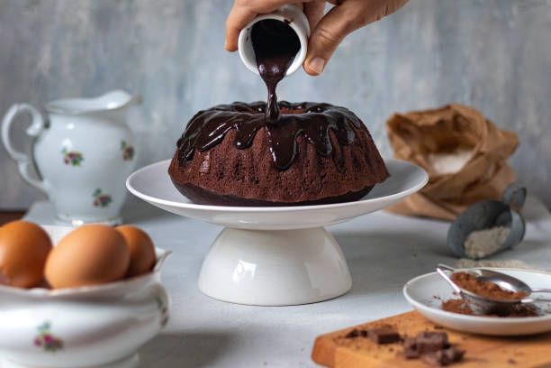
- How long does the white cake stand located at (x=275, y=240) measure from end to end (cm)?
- Somewhere around 26.7 cm.
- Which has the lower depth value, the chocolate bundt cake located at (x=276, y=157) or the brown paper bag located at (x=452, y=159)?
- The chocolate bundt cake is nearer.
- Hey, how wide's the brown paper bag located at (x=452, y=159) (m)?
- About 0.142 m, judging by the image.
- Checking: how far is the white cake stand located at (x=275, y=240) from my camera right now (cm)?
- Depth: 100.1 cm.
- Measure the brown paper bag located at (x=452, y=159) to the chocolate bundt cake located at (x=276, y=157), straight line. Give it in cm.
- approx 48.9 cm
